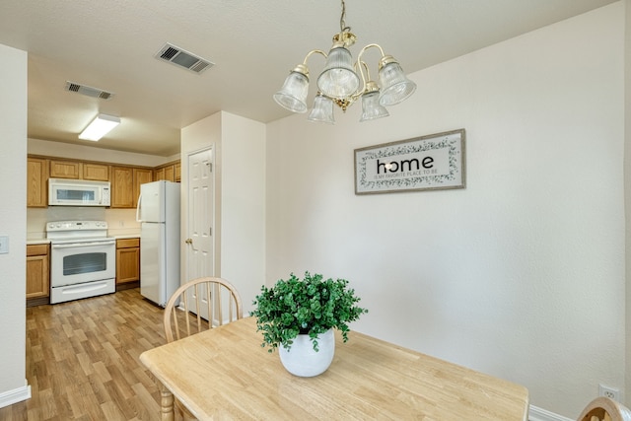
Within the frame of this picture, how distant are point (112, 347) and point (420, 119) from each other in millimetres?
3458

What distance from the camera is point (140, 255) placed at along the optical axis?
4539 mm

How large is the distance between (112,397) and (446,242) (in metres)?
2.63

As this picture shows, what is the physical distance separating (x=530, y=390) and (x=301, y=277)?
6.80ft

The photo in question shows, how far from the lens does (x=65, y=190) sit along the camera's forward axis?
4281 mm

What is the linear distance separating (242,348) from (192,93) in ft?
7.66

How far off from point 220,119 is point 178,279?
2331 millimetres

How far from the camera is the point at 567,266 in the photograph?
1647 millimetres

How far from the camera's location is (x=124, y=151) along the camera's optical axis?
16.8 ft

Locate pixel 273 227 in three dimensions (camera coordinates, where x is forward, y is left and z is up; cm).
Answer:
(342, 51, -20)

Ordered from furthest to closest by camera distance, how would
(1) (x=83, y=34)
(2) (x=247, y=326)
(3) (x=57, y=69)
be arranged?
(3) (x=57, y=69) > (1) (x=83, y=34) > (2) (x=247, y=326)

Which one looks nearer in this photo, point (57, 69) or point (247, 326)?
point (247, 326)

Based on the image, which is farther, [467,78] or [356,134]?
[356,134]

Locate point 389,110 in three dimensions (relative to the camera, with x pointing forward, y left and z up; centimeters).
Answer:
(238, -63, 84)

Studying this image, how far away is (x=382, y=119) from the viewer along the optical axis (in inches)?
95.9

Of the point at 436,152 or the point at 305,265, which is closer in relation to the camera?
the point at 436,152

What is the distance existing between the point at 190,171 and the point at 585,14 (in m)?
3.78

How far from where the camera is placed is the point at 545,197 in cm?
171

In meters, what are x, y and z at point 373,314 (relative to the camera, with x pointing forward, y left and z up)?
(2.51, -0.51, -0.92)

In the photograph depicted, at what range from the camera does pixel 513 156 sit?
183 centimetres

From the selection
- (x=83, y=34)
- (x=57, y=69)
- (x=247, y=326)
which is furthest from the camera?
(x=57, y=69)

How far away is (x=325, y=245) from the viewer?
288cm

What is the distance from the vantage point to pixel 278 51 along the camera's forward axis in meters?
1.97
